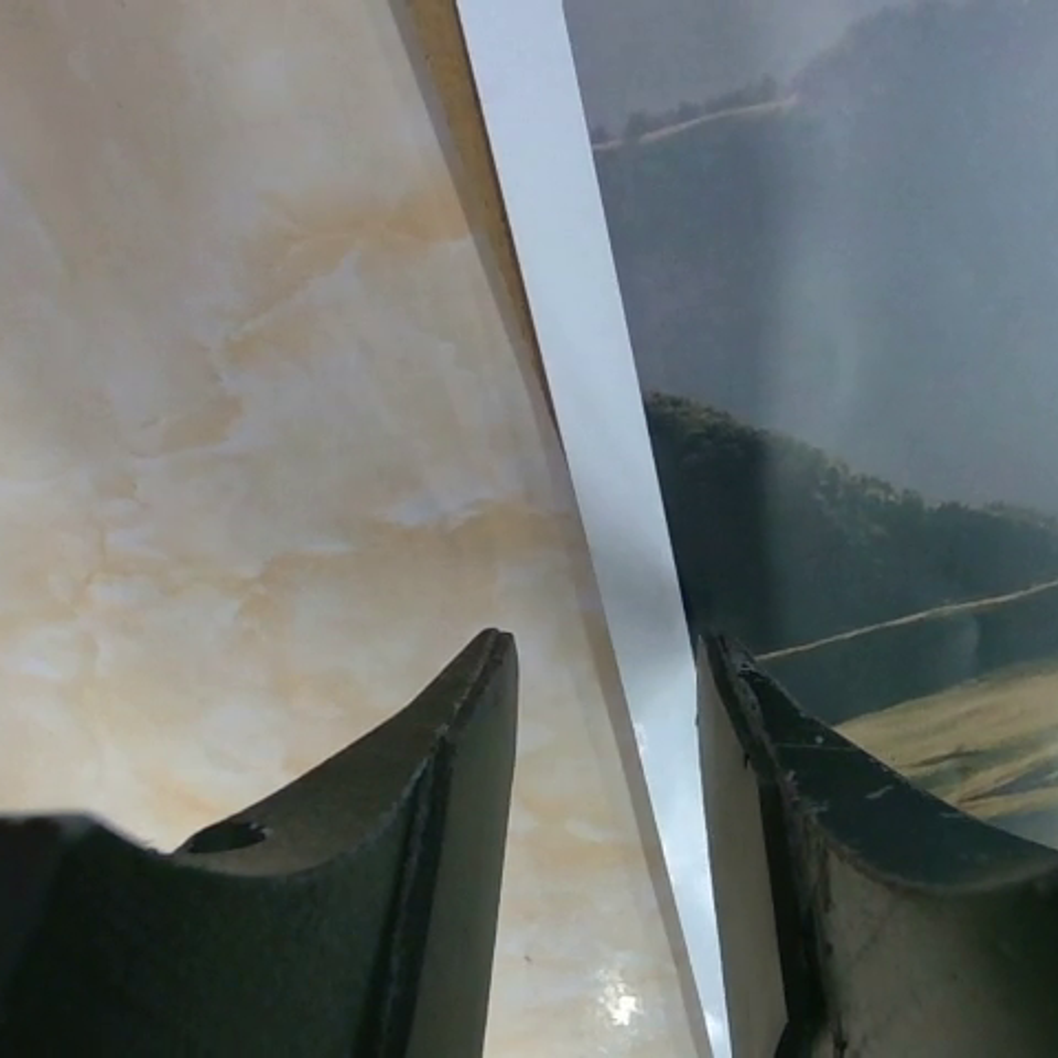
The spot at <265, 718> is 0.0 cm above the tabletop.
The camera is 13.5 cm above the tabletop.
